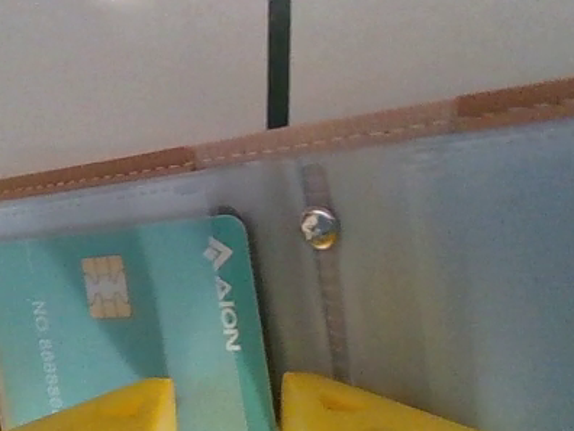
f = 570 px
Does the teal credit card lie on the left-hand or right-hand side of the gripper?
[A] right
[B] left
B
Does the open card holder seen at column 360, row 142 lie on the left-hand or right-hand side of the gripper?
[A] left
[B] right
B
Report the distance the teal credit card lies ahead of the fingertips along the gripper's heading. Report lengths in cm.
1.4 cm.
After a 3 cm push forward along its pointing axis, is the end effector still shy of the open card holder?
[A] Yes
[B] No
B
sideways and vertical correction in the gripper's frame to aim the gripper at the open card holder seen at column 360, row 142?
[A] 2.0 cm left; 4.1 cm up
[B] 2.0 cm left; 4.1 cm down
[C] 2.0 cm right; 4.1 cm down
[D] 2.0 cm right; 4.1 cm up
D
